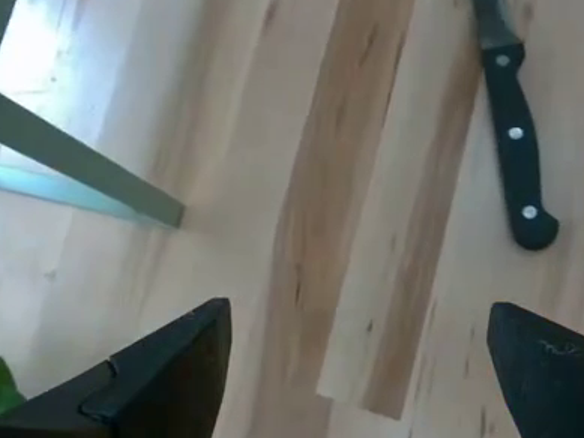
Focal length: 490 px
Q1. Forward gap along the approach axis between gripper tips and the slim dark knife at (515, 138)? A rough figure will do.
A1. Roughly 14 centimeters.

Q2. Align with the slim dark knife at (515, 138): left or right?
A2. Right.

